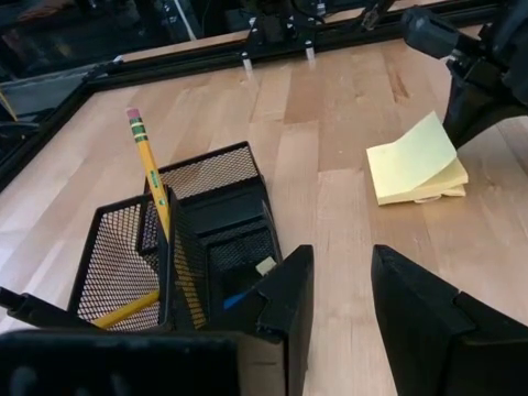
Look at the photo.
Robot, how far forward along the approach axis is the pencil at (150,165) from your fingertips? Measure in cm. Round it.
12 cm

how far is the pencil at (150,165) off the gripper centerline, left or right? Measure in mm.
left 107 mm

